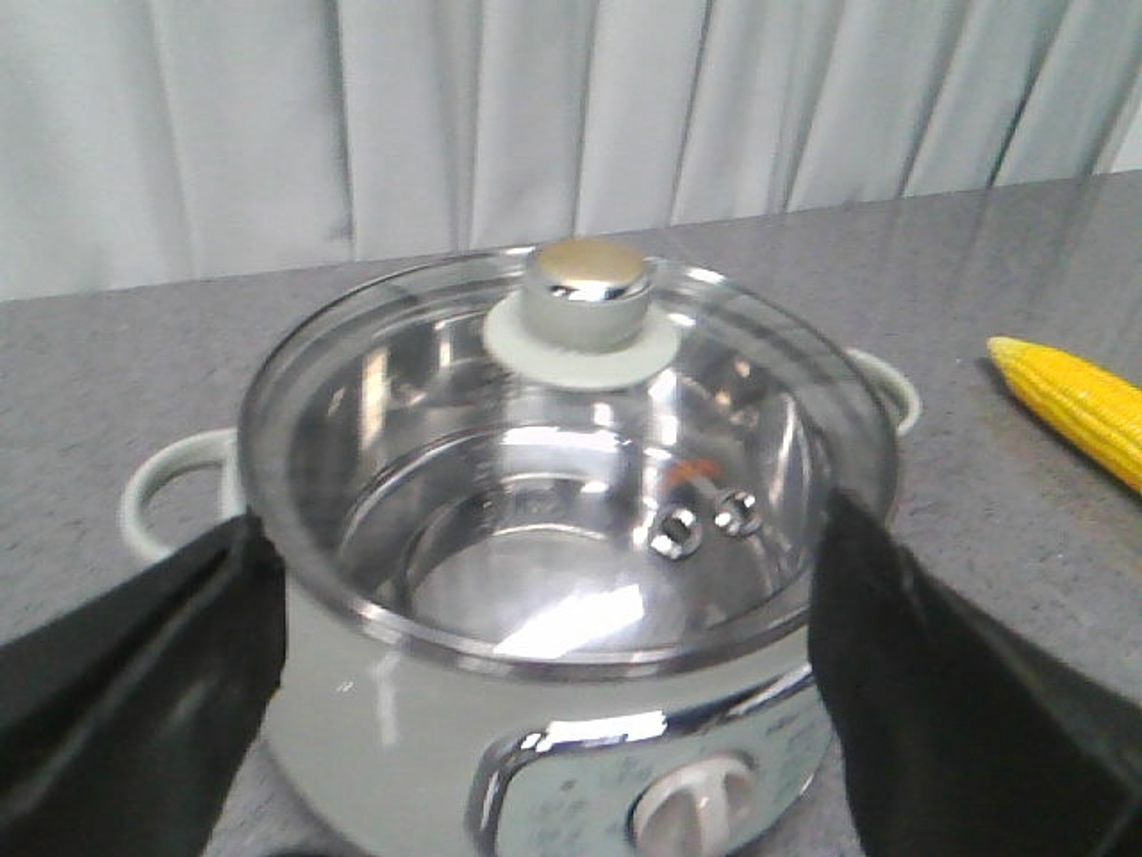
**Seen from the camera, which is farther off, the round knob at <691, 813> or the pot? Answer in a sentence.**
The pot is farther.

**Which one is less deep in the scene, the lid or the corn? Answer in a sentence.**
The lid is closer.

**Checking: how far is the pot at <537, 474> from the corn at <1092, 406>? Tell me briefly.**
Around 34.5cm, point to point.

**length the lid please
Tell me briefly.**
Probably 22.0cm.

